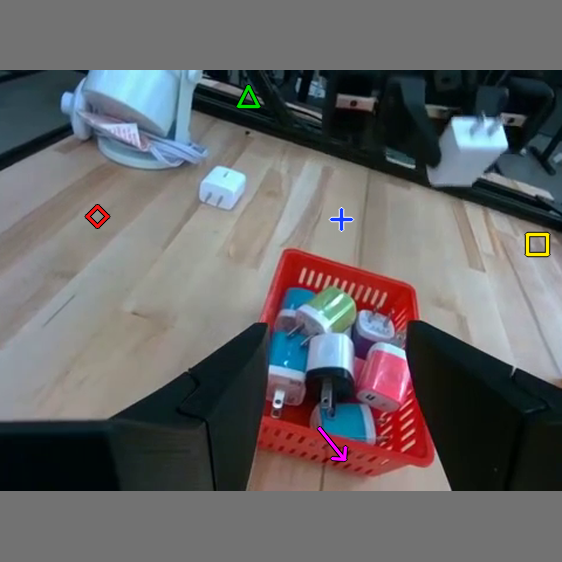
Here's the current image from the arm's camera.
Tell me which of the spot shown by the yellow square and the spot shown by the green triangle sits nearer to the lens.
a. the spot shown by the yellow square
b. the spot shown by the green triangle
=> a
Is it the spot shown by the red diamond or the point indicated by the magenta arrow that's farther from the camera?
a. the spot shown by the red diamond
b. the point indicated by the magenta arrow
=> a
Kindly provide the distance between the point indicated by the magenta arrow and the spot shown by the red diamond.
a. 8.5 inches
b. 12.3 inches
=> b
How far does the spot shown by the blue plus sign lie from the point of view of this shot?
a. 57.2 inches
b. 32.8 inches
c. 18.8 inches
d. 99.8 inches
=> c
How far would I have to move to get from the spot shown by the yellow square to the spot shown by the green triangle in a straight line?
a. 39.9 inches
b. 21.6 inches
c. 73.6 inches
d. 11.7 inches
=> b
